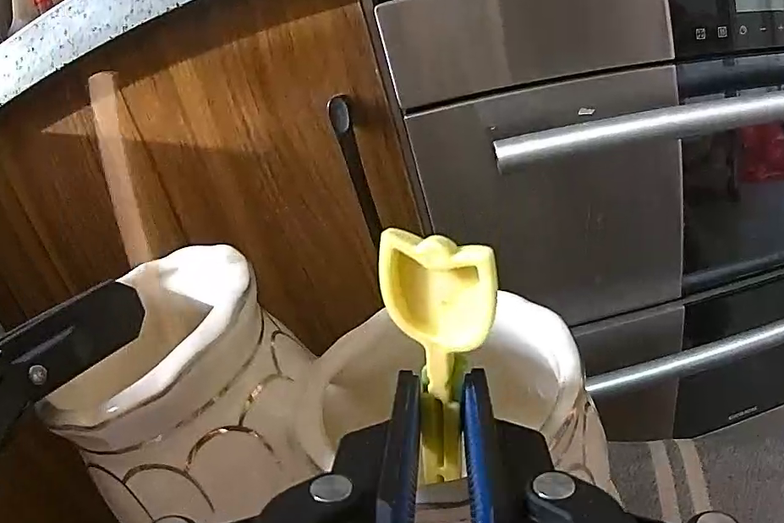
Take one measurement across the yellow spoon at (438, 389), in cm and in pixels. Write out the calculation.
Physical span ~ 5.9 cm
Opposite edges: (438, 235), (438, 481)
Span in pixels = 481 - 235 = 246 px
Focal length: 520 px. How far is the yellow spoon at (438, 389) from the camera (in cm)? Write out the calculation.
Depth = focal length * physical span / span in pixels = 520 * 5.9 / 246 = 12.5 cm
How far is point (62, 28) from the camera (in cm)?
26.0
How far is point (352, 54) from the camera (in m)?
0.32
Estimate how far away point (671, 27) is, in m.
0.32
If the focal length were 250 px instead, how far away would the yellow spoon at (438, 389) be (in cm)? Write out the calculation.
Depth = focal length * physical span / span in pixels = 250 * 5.9 / 246 = 6.0 cm
